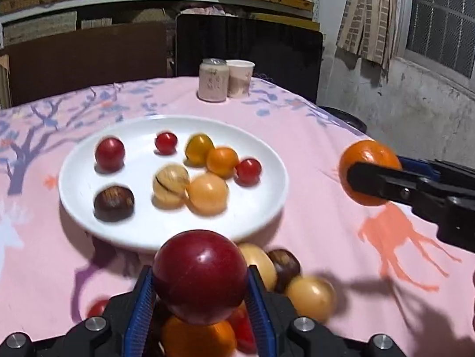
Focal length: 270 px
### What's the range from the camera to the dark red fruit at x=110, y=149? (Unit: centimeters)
30.3

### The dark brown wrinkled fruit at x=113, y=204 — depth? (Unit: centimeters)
24.7

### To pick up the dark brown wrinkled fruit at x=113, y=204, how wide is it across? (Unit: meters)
0.040

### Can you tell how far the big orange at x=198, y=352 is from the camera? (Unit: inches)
5.5

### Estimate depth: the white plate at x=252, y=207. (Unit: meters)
0.284

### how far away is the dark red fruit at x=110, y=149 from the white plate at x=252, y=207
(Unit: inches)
6.9

